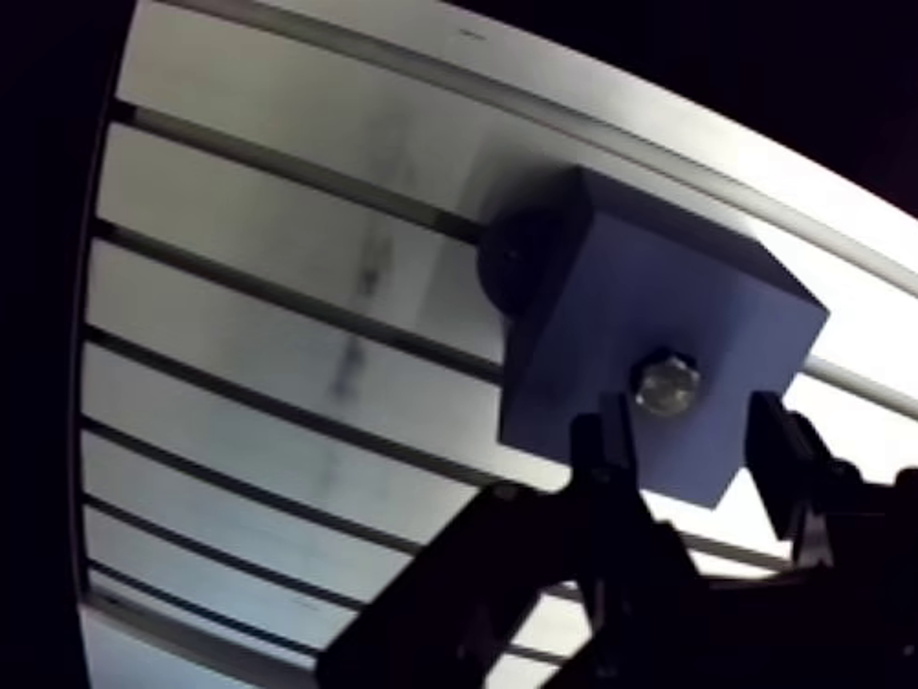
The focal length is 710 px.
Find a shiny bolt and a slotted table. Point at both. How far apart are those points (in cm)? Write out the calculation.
Shiny bolt: at (667, 382), depth: about 19.4 cm
Slotted table: at (251, 239), depth: about 24.6 cm
Offset in the image plane: about 15.6 cm
Depth offset = 24.6 - 19.4 = 5.2 cm
Straight-line distance = sqrt(offset in the image plane^2 + depth offset^2) = sqrt(15.6^2 + 5.2^2) = 16.4 cm
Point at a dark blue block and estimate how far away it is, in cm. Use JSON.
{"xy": [618, 312], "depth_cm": 19.0}
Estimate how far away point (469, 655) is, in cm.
10.0
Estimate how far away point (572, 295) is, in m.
0.187
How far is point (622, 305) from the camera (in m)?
0.189
